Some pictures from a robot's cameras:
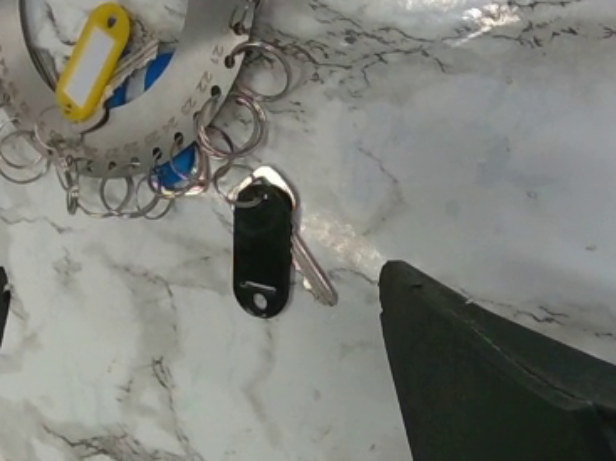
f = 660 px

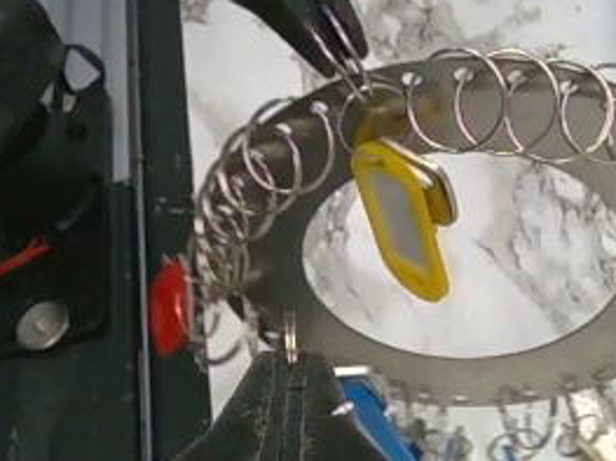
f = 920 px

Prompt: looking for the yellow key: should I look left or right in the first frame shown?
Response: left

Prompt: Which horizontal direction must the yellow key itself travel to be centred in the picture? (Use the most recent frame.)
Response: left

